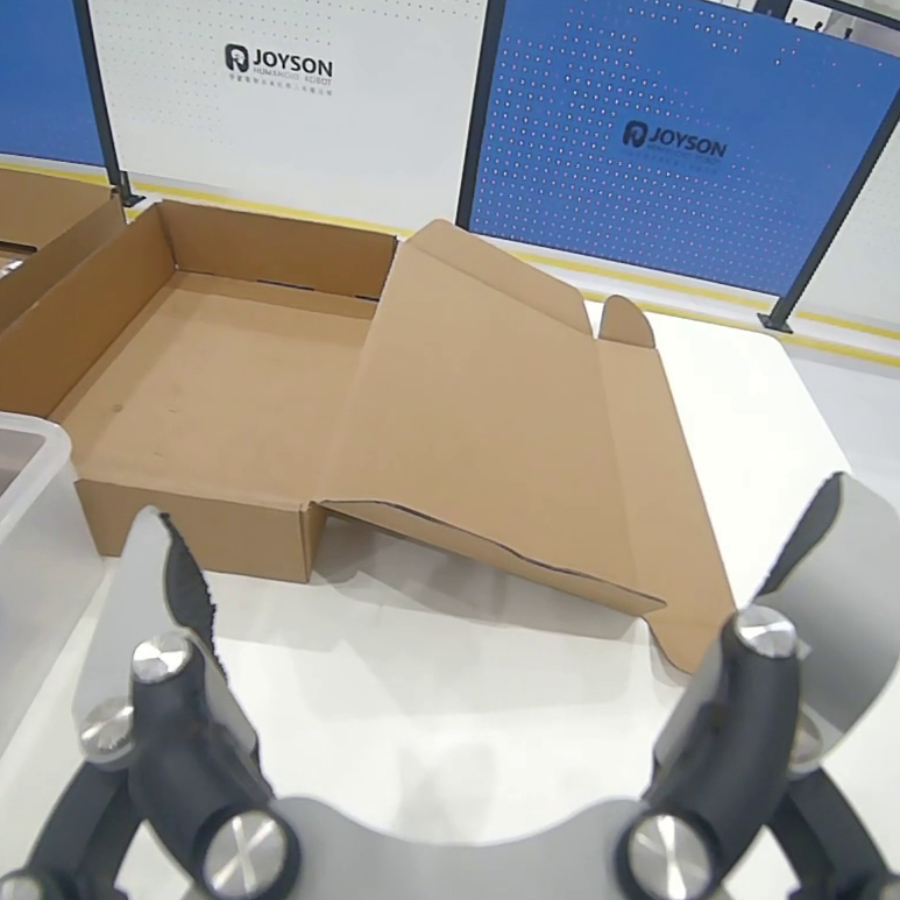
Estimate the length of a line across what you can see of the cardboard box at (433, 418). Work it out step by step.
Physical size: about 48.3 cm
Edge pixels: (4, 333), (693, 471)
Size in pixels = sqrt((693 - 4)^2 + (471 - 333)^2) = 703 px
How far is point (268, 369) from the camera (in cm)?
44.0
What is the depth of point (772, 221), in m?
2.271
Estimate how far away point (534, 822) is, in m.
0.253
